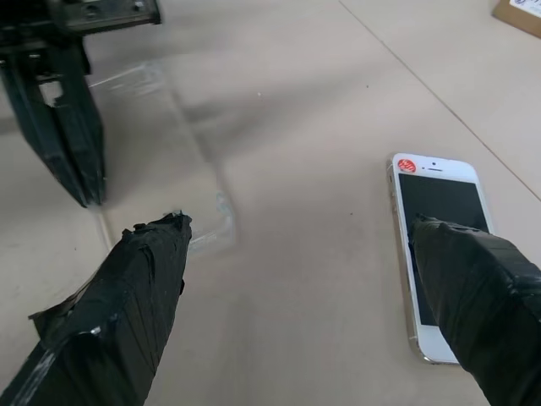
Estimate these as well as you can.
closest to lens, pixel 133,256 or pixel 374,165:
pixel 133,256
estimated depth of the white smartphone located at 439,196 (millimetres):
200
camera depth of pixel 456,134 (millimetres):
235
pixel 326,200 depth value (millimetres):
194
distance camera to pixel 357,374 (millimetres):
146
